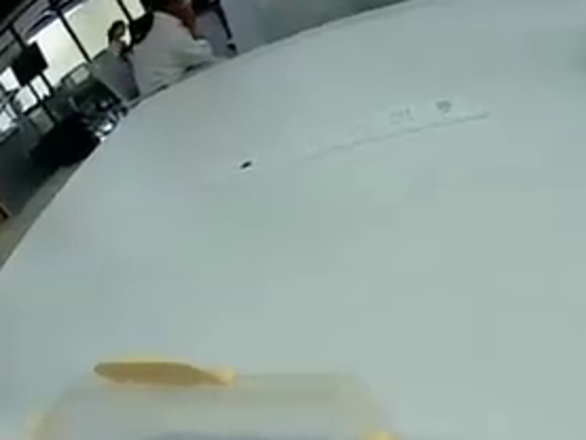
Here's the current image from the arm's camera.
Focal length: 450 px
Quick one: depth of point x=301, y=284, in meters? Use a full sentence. Looking through the camera, point x=301, y=284 is about 0.289 m away.
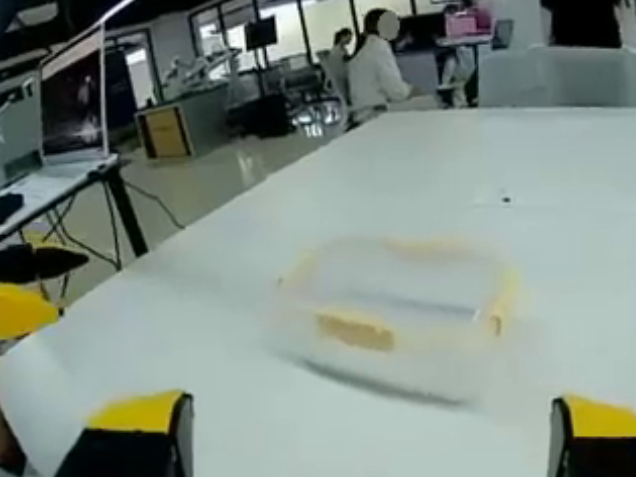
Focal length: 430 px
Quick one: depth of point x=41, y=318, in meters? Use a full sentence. Looking through the camera, point x=41, y=318 is about 0.204 m away.
